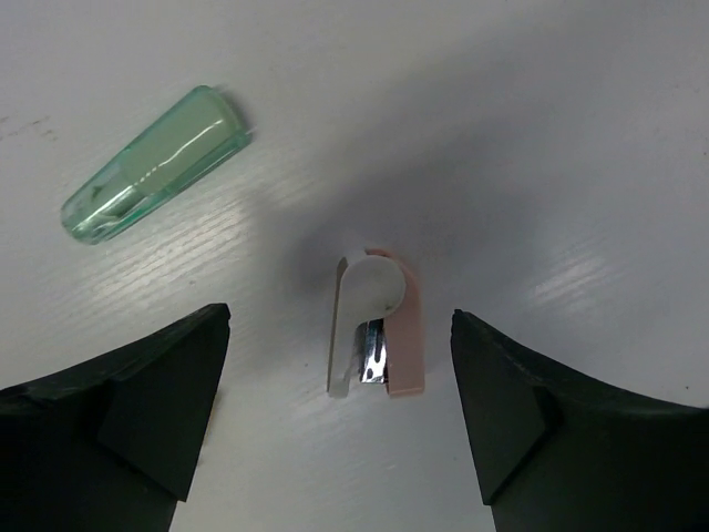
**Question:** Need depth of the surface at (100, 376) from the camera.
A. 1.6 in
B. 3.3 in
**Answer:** B

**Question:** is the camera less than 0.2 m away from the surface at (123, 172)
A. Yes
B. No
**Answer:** A

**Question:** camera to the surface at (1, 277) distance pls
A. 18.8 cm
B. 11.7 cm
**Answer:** A

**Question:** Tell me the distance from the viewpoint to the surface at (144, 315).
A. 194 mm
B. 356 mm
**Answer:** A

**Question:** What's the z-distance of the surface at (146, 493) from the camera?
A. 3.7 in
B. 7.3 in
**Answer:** A

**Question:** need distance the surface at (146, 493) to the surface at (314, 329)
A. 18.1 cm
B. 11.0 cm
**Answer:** B

